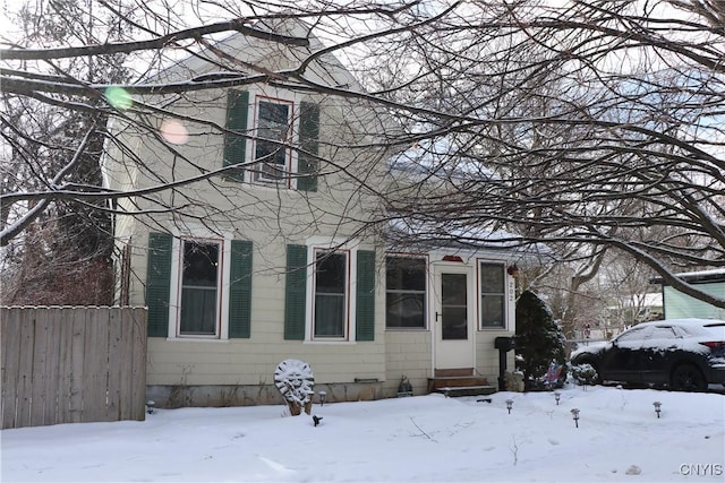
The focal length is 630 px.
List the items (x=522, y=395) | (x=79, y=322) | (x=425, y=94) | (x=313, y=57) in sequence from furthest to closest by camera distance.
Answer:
(x=522, y=395)
(x=79, y=322)
(x=425, y=94)
(x=313, y=57)

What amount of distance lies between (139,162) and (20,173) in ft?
17.4

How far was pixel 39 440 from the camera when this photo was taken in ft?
24.7

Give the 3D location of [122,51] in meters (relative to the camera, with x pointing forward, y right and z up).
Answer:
(4.18, -1.59, 1.27)

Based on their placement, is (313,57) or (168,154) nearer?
(313,57)

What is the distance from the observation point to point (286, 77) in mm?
4406

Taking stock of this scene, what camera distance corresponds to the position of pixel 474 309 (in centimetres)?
1280

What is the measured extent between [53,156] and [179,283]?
2.66m

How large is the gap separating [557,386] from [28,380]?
9.96 metres

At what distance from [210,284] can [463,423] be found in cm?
462

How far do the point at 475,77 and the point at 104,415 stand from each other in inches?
263

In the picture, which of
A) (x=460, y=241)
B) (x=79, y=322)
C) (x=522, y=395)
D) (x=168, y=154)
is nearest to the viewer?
(x=460, y=241)

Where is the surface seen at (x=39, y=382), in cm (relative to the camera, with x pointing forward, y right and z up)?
(825, -424, -186)

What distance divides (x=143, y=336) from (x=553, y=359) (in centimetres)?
812

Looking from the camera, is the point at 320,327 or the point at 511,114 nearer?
the point at 511,114

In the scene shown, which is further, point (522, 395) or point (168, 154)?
point (522, 395)

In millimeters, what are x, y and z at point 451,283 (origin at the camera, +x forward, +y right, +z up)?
(12820, 1812, -854)

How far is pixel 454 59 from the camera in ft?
17.2

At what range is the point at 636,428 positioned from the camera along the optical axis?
361 inches

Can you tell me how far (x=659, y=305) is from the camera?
138 feet

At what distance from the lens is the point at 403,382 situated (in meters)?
11.7

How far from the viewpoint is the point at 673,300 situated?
18.2 metres

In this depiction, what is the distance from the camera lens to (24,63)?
5.30 meters
